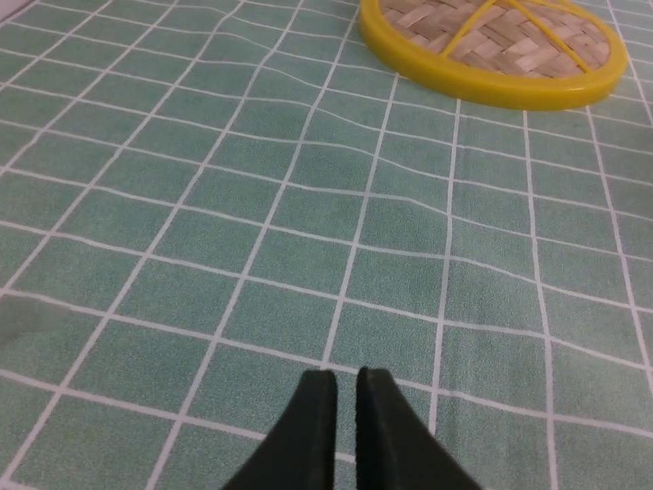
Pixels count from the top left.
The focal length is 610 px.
Between the lid at (x=497, y=47) and the spot at pixel (x=352, y=204), what's the distance? Reply in plain English.
=> Just about 20.5 centimetres.
What depth would a depth sensor at the camera report for the lid at (x=497, y=47)? Reply in plain English.
=> Approximately 45.7 centimetres.
Let me know whether the spot at pixel (x=649, y=133) is farther from the camera than 70 centimetres.
=> no
What's the depth to the spot at pixel (x=87, y=97)? Reply in plain English.
=> Close to 38.6 centimetres.
Depth of the spot at pixel (x=271, y=225) from the viewer? Reply in plain English.
=> Maybe 31.8 centimetres.
Is the spot at pixel (x=288, y=163) in excess of 50 centimetres from the lens?
=> no
